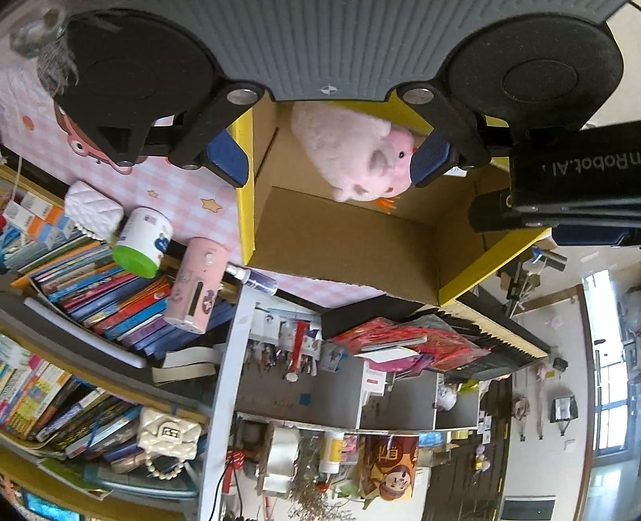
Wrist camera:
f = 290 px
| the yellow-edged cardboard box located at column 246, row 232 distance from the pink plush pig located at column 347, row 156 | 11.8 cm |
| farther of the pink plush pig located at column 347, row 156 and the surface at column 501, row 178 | The surface at column 501, row 178 |
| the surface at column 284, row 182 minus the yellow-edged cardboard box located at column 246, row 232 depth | 9.7 cm |
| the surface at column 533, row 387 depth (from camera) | 181.7 cm |
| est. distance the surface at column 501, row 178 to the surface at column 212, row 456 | 63.8 cm |
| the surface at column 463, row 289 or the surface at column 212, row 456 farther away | The surface at column 212, row 456 |
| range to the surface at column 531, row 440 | 161.1 cm |
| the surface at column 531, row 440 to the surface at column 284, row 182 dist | 256.5 cm |
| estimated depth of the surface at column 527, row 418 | 172.8 cm |
